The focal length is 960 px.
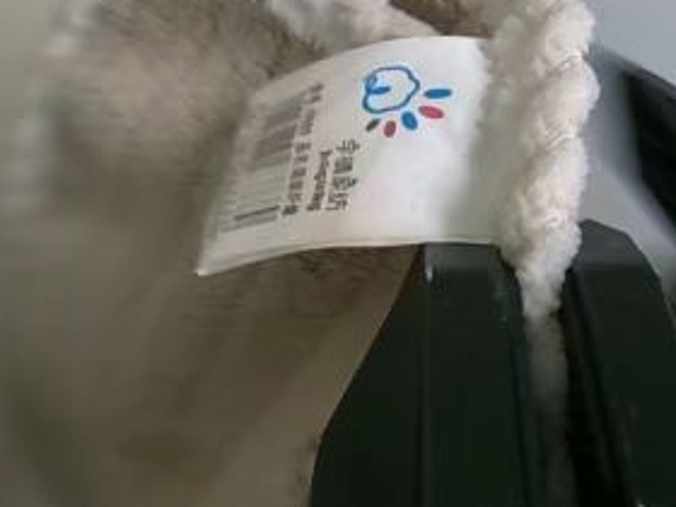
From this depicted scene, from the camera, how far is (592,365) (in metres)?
0.070

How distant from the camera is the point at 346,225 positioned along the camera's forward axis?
103 millimetres

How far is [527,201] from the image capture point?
0.275 feet

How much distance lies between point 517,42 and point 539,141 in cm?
2.0

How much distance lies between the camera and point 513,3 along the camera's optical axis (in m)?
0.110

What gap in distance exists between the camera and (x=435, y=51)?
109 millimetres

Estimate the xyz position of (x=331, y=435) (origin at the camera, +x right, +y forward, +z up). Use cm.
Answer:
(0.0, 6.9, -1.3)

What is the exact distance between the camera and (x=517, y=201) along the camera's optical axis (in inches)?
3.35

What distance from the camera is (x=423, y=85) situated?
4.18 inches

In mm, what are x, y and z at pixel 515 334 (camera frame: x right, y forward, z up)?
(14, 73, -6)

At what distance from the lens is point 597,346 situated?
0.233 ft

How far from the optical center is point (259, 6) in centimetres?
13.1

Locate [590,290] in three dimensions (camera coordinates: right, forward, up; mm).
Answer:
(20, 76, -3)
